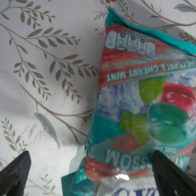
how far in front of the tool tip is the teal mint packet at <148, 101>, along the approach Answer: Approximately 0.014 metres.
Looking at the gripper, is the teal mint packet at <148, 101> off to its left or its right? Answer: Right.
